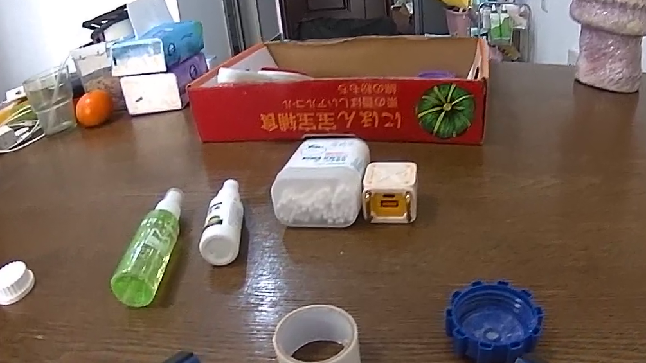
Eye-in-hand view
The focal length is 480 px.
How wide is the white pill container at (316,191), for grasping purposes? -> roughly 67 mm
What depth would a depth sensor at the camera report for the white pill container at (316,191)? -> roughly 354 mm
